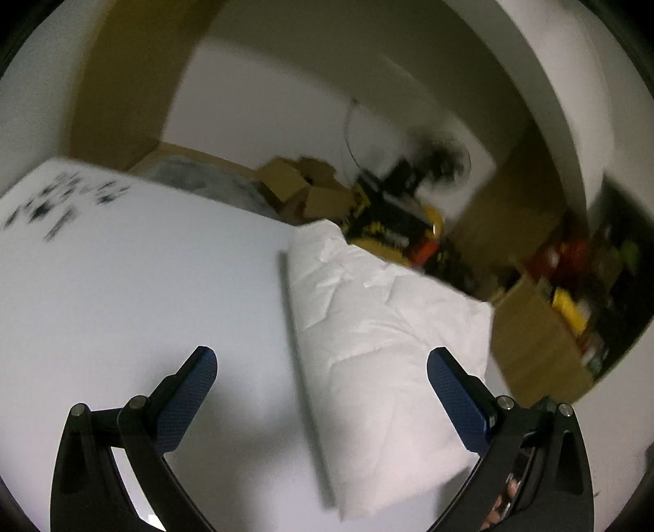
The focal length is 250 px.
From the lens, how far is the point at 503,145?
1.613m

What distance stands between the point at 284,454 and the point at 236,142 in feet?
5.506

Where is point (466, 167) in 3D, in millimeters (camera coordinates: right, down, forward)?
(997, -724, 1406)

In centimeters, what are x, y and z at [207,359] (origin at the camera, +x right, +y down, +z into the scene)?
(-4.9, 3.7, 9.9)

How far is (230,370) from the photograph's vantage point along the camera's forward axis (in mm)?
245

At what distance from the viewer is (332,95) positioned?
4.318 ft

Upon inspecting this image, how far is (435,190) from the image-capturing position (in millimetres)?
1584

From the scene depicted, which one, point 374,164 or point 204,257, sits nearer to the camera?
point 204,257

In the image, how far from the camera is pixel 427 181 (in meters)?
1.579

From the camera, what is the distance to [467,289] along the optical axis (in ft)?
5.467

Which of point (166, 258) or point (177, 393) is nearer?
point (177, 393)

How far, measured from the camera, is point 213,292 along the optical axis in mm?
305

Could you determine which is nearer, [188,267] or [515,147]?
[188,267]

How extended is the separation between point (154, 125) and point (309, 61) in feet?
3.258

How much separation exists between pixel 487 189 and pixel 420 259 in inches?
40.03

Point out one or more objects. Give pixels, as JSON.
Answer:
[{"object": "garment", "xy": [380, 327]}]

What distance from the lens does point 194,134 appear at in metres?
1.315

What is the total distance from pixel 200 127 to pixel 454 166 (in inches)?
66.09
